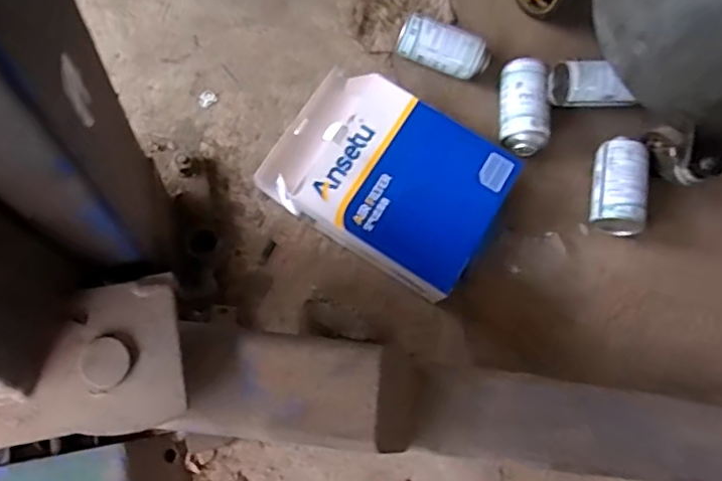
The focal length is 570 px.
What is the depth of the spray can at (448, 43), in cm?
84.9
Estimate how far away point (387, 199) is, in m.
0.768
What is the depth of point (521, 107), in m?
0.799
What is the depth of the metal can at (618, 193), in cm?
80.5
